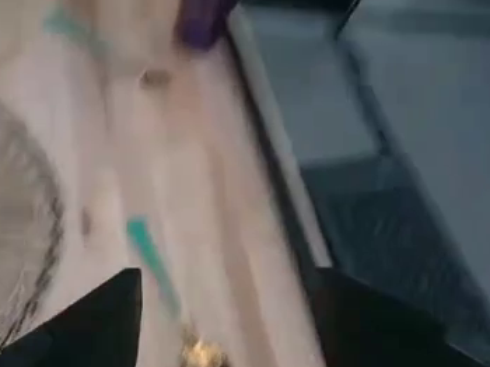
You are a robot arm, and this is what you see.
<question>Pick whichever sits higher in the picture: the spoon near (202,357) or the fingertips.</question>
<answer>the fingertips</answer>
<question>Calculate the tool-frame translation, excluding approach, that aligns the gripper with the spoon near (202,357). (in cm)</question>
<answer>0.9 centimeters right, then 22.8 centimeters down</answer>
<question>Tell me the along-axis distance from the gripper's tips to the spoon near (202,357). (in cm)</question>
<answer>25.4 centimeters</answer>
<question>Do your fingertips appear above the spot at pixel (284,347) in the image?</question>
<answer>yes</answer>
